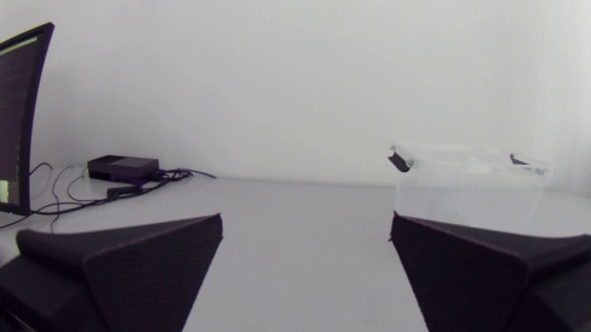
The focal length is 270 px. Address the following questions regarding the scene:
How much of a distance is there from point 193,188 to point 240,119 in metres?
0.24

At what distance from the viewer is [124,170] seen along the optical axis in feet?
2.32

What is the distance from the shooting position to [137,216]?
527 mm

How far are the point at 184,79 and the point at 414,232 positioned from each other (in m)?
0.84

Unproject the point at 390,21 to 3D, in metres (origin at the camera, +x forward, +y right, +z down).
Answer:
(0.671, 0.270, -0.411)

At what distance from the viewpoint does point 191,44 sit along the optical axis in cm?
74.2

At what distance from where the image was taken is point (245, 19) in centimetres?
71.0

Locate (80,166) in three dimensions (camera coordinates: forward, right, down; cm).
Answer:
(84.7, -85.4, 1.7)

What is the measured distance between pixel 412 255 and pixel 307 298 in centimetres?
28.9

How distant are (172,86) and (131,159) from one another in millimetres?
276

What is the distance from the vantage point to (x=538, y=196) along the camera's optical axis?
326 millimetres

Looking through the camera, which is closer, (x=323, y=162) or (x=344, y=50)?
(x=344, y=50)

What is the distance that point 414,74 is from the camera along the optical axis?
27.74 inches

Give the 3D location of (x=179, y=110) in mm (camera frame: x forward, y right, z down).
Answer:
(800, -366, -169)

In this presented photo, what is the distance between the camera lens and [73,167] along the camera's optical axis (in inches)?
32.22

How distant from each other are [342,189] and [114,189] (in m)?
0.63

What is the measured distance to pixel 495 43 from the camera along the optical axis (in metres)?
0.64

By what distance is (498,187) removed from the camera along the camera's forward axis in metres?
0.33

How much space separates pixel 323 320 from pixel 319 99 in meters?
0.59

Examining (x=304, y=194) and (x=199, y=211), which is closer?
(x=199, y=211)

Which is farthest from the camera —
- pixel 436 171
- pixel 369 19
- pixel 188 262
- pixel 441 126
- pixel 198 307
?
pixel 441 126

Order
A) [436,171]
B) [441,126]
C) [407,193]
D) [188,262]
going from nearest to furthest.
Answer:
[188,262], [436,171], [407,193], [441,126]

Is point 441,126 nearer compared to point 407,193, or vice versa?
point 407,193
